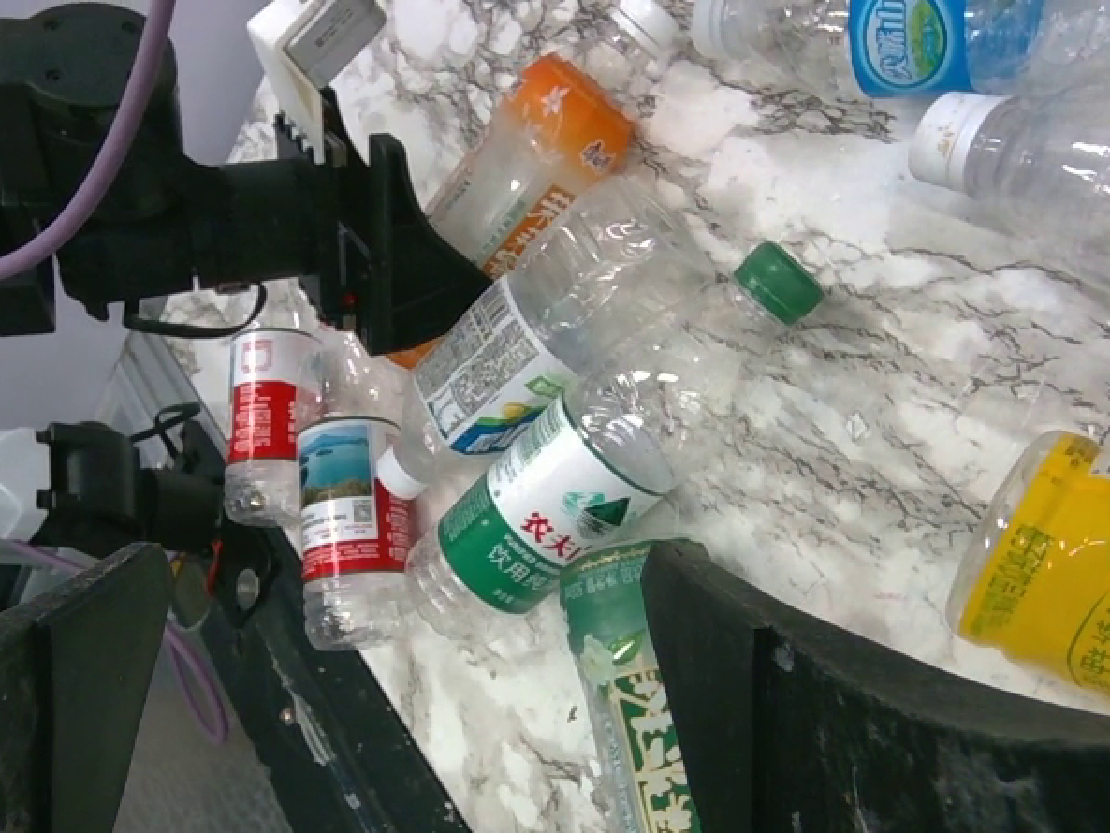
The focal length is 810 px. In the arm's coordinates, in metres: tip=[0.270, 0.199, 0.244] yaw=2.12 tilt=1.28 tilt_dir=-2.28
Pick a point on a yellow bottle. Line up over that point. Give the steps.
Yellow bottle: pixel (1090, 579)
Going straight down, the gripper lands at: (855, 612)
Gap right in the picture ≈ 0.081 m
Gap up in the picture ≈ 0.001 m
Picture right, in the arm's axes = (cos(yaw), sin(yaw)) = (cos(2.12), sin(2.12)) = (-0.522, 0.853)
Picture up, in the arm's axes = (-sin(yaw), cos(yaw)) = (-0.853, -0.522)
Move = gap right × picture right + gap up × picture up = 0.081 × (-0.522, 0.853) + 0.001 × (-0.853, -0.522) = (-0.043, 0.069) m
New position = tip + move = (0.270, 0.199) + (-0.043, 0.069) = (0.227, 0.268) m
Distance to move = √((-0.043)² + 0.069²) = 0.081 m
Lined up before moving (within 0.02 m)? 0.081 ≥ 0.02, so no
